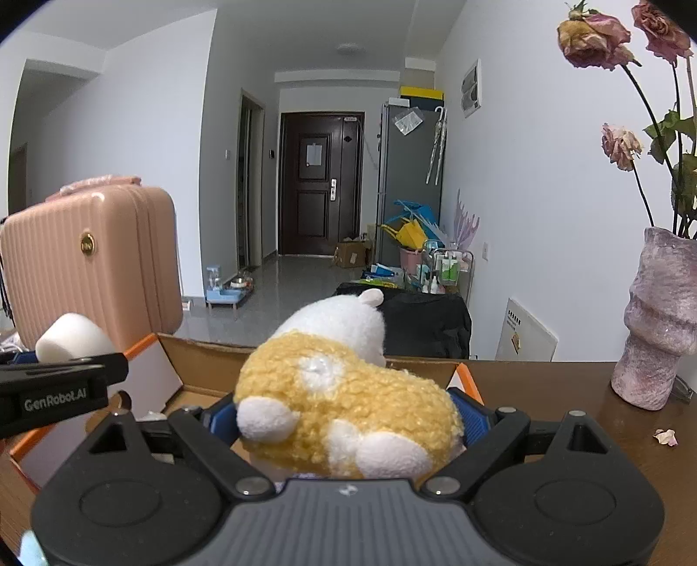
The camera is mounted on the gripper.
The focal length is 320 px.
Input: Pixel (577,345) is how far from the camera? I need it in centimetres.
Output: 78 centimetres
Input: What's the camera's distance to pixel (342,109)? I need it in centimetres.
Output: 385 centimetres
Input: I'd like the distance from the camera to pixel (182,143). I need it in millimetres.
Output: 2120 millimetres
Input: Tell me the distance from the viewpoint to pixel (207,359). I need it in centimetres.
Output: 32 centimetres
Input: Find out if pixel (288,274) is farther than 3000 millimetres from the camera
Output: yes
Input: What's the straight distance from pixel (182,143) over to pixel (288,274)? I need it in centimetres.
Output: 202 centimetres
